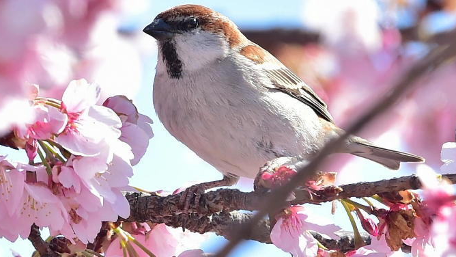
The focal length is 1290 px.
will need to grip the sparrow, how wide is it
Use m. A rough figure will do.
0.07
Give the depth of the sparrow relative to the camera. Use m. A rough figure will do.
0.55
